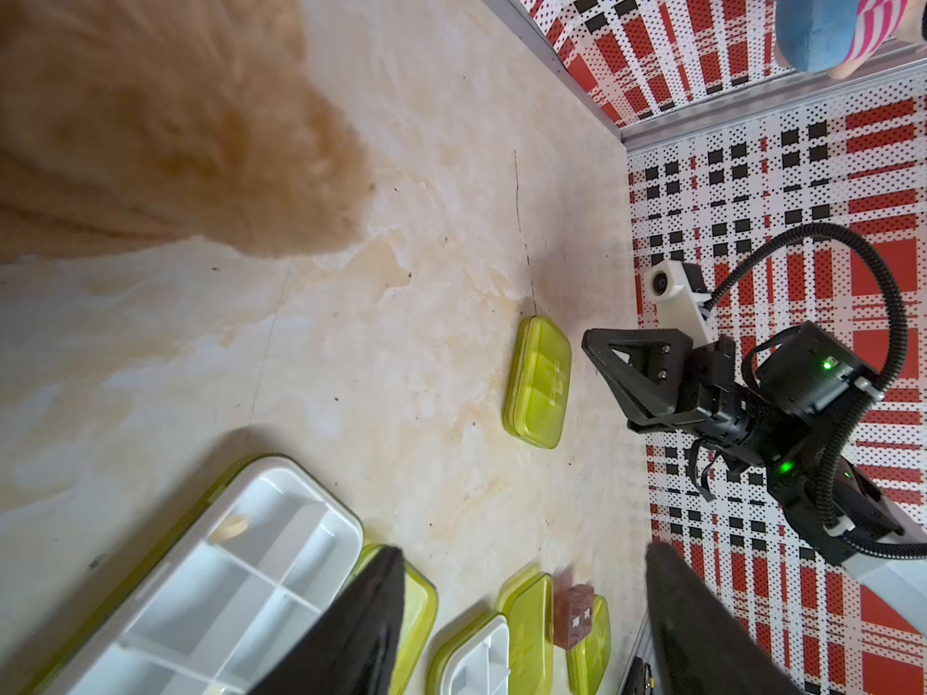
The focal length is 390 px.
Looking down the gripper's axis, how far ahead of the tips is the green lid at column 535, row 411? 0.191 m
Must the jaws be moved left so they line up with the green lid at column 535, row 411? Write 1 for yes and 0 for no. 0
